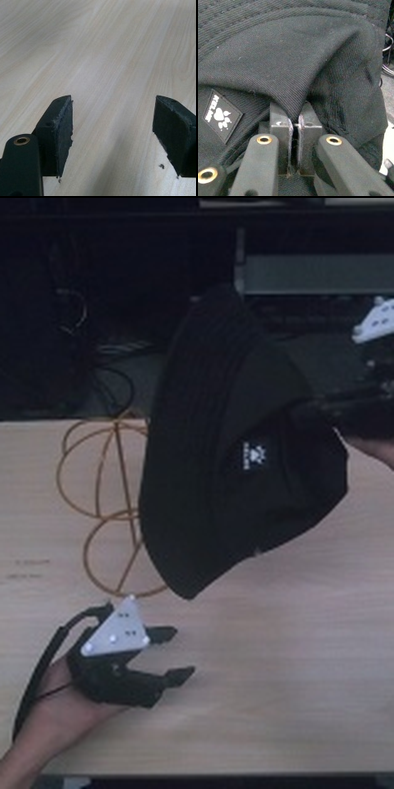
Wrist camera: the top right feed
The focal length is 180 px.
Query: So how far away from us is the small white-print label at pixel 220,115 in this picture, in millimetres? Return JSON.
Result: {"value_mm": 112}
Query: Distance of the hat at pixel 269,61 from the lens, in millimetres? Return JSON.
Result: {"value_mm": 100}
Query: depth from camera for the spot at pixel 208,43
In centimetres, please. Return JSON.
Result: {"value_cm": 11.9}
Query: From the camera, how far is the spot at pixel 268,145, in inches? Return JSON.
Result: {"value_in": 2.7}
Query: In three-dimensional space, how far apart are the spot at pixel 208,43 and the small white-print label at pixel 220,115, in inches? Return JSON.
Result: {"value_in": 2.1}
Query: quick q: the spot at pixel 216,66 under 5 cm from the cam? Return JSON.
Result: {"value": false}
